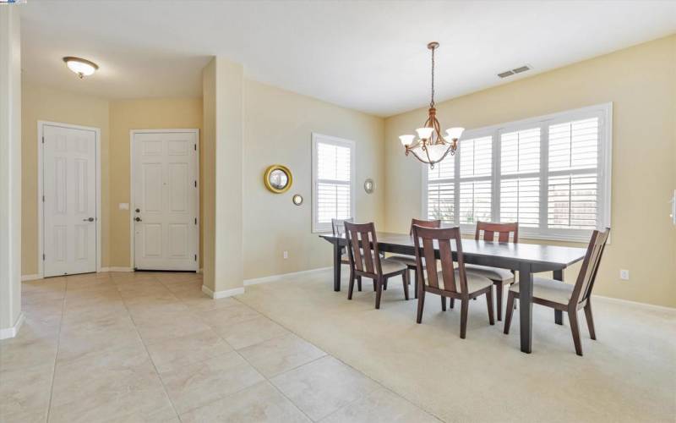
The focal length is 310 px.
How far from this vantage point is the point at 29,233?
444 centimetres

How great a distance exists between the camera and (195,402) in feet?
5.67

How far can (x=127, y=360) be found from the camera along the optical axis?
7.12 ft

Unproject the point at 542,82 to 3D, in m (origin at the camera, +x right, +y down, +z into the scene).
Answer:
(2.65, -1.67, 3.98)

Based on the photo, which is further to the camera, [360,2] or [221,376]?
[360,2]

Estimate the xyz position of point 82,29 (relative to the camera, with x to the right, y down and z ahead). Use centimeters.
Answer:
(-251, -179, 302)

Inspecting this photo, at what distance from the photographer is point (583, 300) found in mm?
2363

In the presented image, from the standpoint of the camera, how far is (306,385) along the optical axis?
1893mm

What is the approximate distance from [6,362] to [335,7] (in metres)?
3.68

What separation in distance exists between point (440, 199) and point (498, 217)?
38.2 inches

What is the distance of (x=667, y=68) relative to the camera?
10.3 feet

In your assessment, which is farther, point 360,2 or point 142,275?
point 142,275

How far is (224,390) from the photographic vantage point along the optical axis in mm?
1840

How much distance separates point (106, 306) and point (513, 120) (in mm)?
5499

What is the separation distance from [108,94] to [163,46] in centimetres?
213

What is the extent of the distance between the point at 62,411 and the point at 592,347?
3.50 meters

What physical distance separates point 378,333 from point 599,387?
57.3 inches

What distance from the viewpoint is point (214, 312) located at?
3164 millimetres

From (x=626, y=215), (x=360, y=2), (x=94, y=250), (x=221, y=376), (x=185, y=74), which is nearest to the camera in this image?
(x=221, y=376)

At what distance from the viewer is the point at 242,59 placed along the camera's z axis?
3.70m

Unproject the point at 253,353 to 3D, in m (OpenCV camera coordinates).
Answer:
(-0.63, 1.06, 2.29)

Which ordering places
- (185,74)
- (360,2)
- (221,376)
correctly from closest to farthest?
(221,376), (360,2), (185,74)

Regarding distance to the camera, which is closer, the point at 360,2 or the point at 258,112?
the point at 360,2
